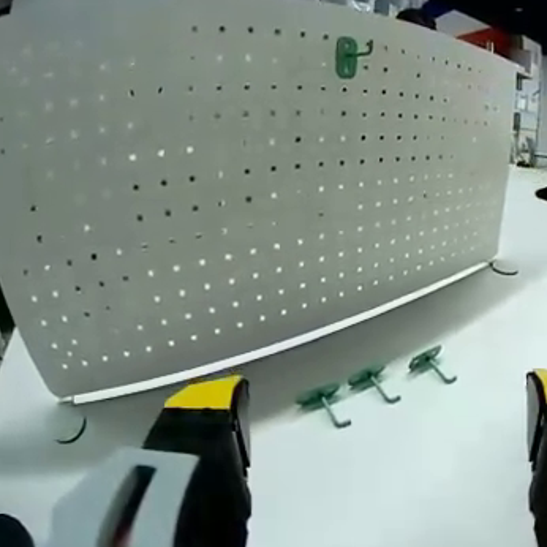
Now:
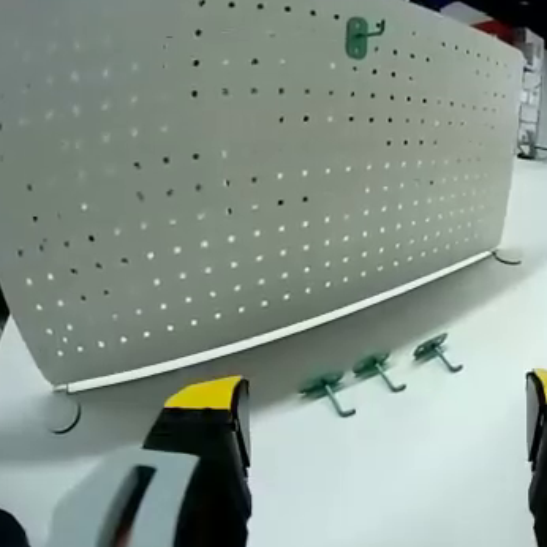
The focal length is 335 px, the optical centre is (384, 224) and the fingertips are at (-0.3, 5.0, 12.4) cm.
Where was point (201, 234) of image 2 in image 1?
[199, 253]
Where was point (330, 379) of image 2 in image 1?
[327, 392]
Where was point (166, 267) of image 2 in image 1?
[166, 285]
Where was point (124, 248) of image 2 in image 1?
[125, 267]
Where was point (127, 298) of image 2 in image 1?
[129, 314]
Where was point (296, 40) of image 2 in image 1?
[286, 62]
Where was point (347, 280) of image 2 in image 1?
[342, 295]
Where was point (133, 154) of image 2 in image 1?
[132, 176]
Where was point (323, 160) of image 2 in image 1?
[316, 178]
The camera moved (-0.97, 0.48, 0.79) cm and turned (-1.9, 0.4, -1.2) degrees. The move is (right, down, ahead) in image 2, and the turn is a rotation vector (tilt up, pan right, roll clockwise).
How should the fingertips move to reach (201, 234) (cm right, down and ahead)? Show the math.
Match in image 1: (199, 253)
Lens distortion: too large to triangulate
Depth by eye: about 26.1 cm
Right of the camera: about -16.0 cm
Down from the camera: about 0.9 cm
Offset = (right, down, depth) - fingertips = (-16.0, 0.9, 26.1) - (-0.3, 5.0, 12.4) = (-15.7, -4.1, 13.7) cm
Would the fingertips close on that exact spot? no
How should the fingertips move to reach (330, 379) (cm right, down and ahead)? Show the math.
Match in image 1: (327, 392)
Lens distortion: too large to triangulate
Depth by eye: about 28.3 cm
Right of the camera: about -5.0 cm
Down from the camera: about 14.4 cm
Offset = (right, down, depth) - fingertips = (-5.0, 14.4, 28.3) - (-0.3, 5.0, 12.4) = (-4.7, 9.4, 15.9) cm
Would the fingertips close on that exact spot? no
